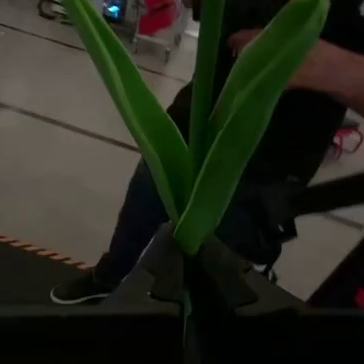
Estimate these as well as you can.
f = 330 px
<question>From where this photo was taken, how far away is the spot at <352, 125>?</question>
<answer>about 2.9 metres</answer>
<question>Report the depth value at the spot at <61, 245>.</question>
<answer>about 1.5 metres</answer>
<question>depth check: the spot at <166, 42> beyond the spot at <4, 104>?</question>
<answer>yep</answer>
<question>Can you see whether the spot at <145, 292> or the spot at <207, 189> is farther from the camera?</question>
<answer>the spot at <207, 189></answer>
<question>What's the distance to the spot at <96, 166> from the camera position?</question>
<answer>about 2.1 metres</answer>
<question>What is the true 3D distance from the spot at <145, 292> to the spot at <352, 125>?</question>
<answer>about 3.2 metres</answer>
